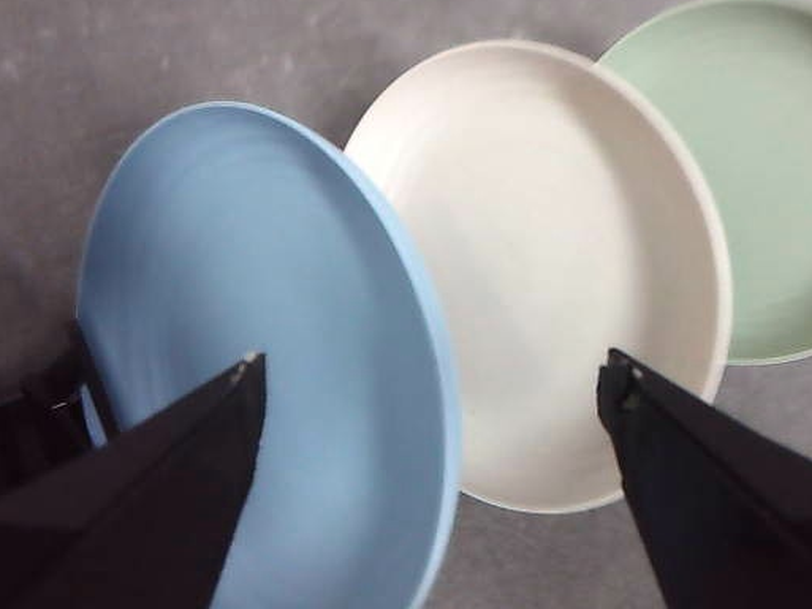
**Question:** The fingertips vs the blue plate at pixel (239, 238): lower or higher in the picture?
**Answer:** lower

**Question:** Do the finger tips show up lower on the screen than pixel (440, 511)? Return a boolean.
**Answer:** false

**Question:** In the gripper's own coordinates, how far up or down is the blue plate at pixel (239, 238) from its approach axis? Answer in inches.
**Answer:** 1.2in down

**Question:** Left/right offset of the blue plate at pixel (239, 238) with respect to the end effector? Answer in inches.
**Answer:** 3.0in left

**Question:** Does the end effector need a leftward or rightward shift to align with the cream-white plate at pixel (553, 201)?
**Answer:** right

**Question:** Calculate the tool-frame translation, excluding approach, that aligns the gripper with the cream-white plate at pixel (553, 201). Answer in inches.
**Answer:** 2.0in right, 1.0in down

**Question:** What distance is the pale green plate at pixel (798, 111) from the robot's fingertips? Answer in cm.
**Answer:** 33.7cm

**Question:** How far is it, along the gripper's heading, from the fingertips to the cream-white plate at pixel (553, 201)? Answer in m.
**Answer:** 0.183m

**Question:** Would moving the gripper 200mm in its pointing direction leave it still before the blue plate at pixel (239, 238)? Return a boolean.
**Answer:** false

